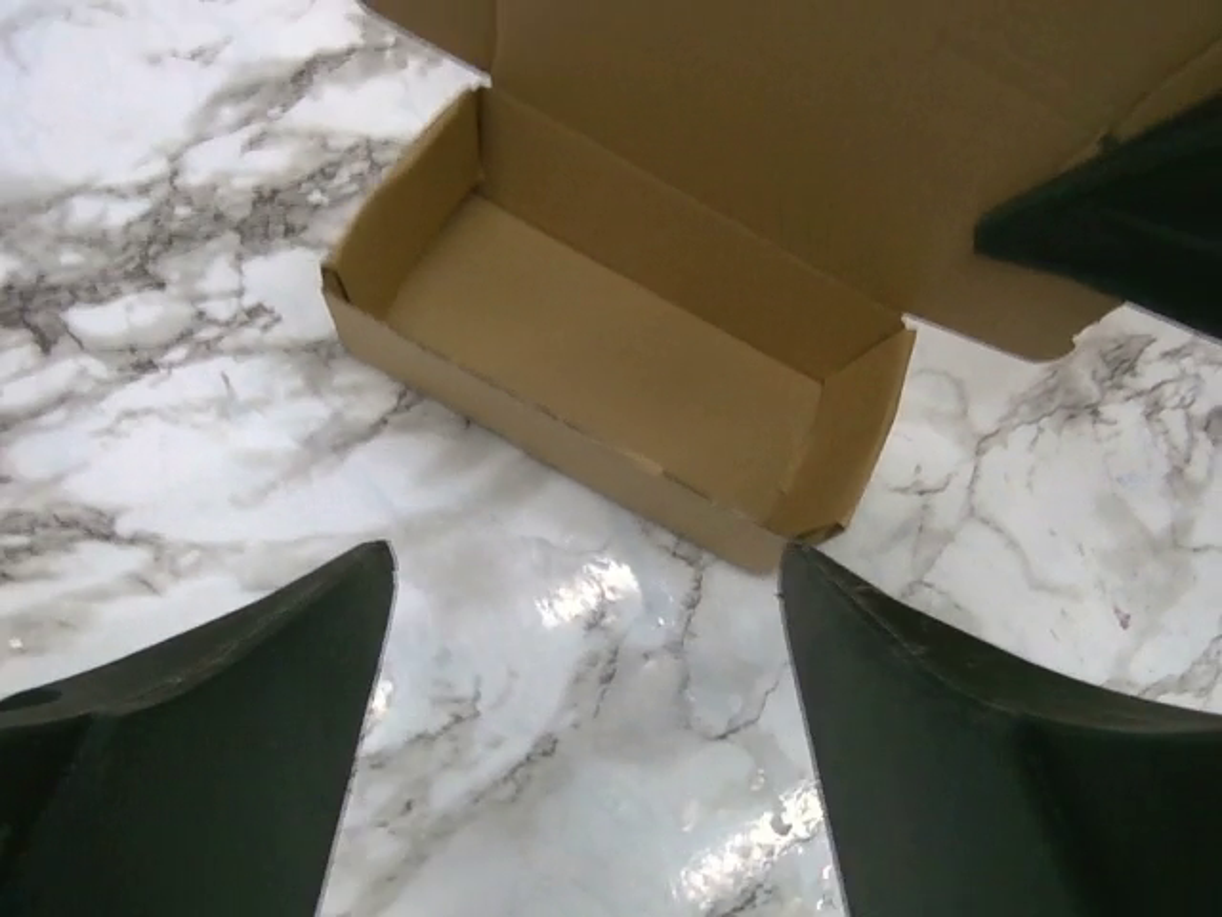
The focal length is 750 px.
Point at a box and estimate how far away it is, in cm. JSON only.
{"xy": [652, 256], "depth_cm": 29.1}
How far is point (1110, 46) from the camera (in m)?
0.170
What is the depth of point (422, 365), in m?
0.252
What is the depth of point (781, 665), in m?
0.267
